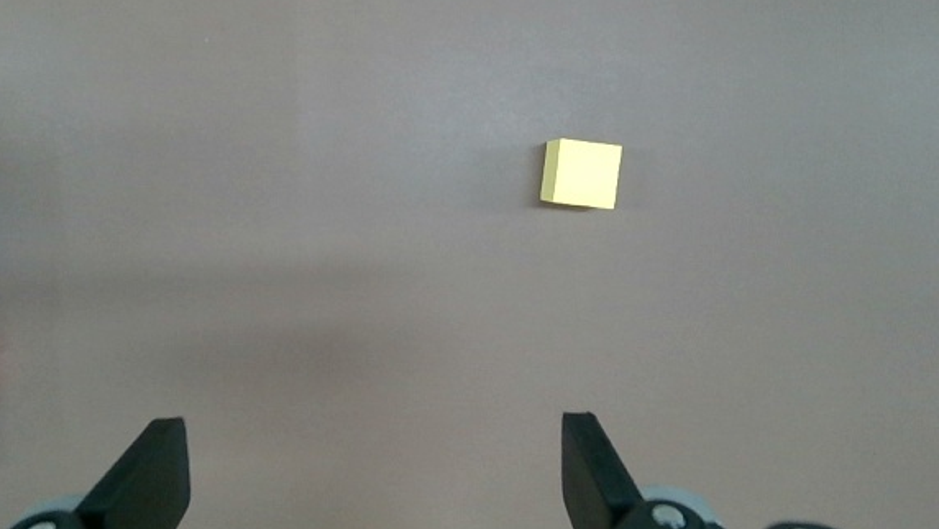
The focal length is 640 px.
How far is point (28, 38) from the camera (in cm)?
65.0
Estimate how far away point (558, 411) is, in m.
0.680
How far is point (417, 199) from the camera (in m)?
0.666
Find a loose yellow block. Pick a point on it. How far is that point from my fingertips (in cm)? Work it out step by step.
Where the fingertips would meet: pixel (375, 426), depth: about 16.4 cm
Loose yellow block: pixel (581, 173), depth: about 60.7 cm
Forward = object depth - fingertip depth = 60.7 - 16.4 = 44.3 cm
Right of the fingertips: about 16.8 cm
Down from the fingertips: about -8.0 cm
Straight-line distance = sqrt(forward^2 + right^2 + down^2) = sqrt(44.3^2 + 16.8^2 + (-8.0)^2) = 48.0 cm
